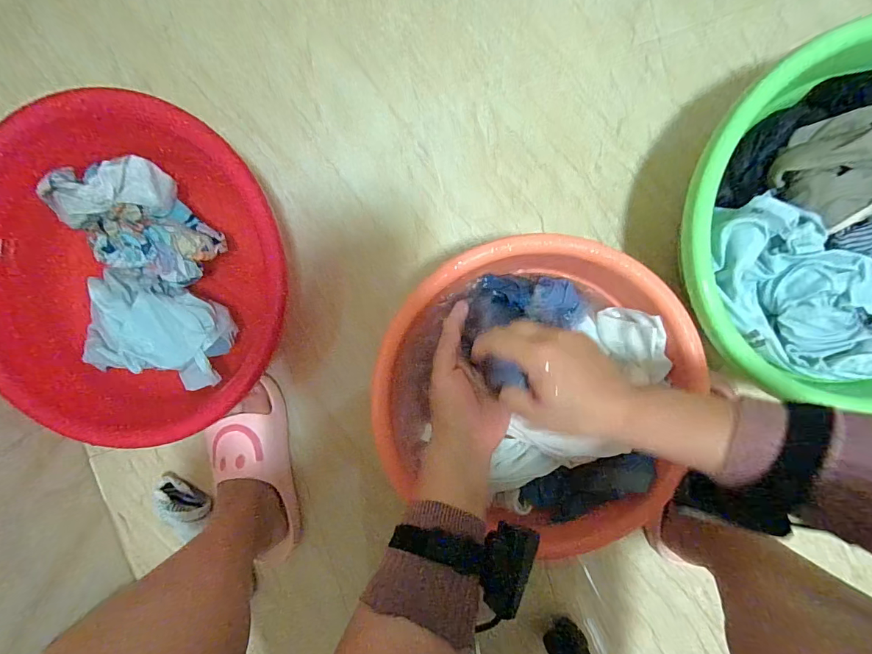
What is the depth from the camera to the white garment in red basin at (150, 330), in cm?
48.4
